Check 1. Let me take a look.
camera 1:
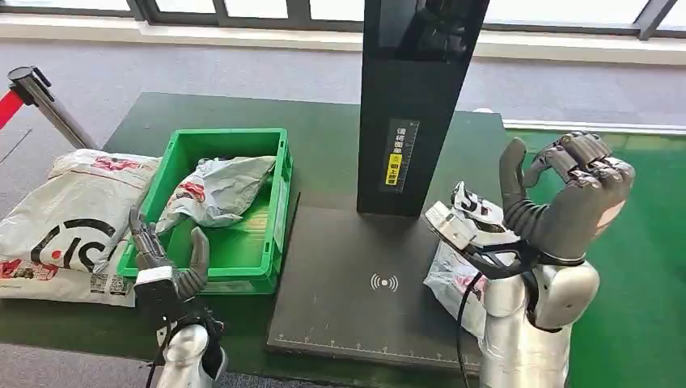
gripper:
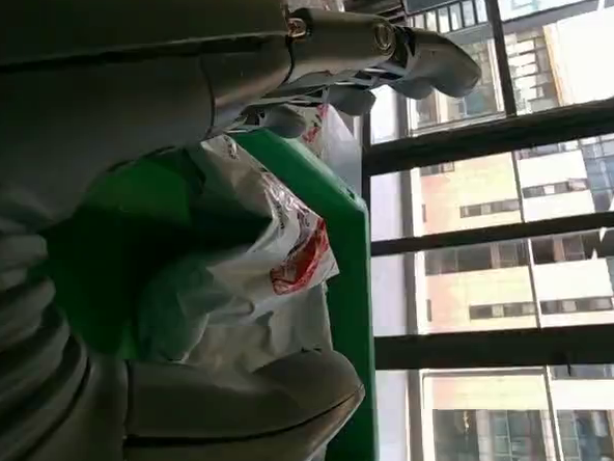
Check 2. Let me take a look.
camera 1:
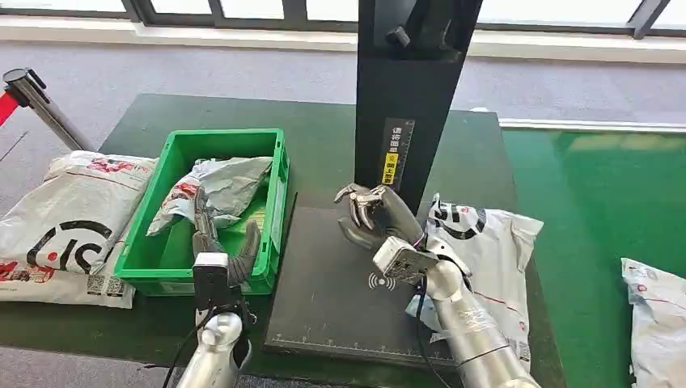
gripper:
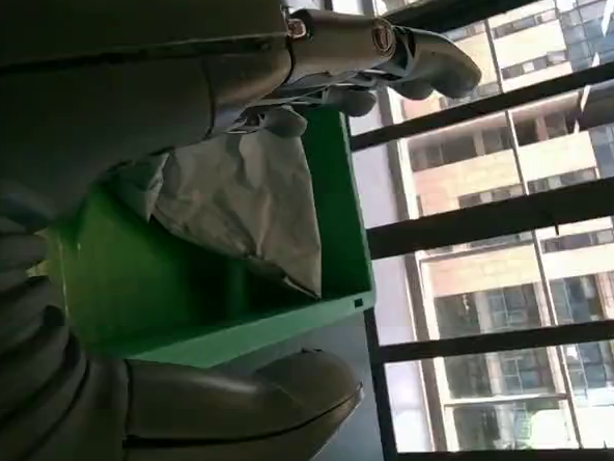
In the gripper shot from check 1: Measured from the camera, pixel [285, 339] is 28.2 cm away.
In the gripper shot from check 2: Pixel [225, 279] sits 31.9 cm from the camera.
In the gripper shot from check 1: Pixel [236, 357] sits 27.6 cm from the camera.
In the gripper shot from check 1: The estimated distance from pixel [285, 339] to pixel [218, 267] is 9.7 cm.
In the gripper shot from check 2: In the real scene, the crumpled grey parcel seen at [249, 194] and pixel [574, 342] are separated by 108.7 cm, point to point.
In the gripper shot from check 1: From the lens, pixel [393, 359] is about 128.1 cm away.
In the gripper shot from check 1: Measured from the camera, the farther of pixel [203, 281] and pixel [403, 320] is pixel [403, 320].
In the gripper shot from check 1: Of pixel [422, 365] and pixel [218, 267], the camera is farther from pixel [422, 365].
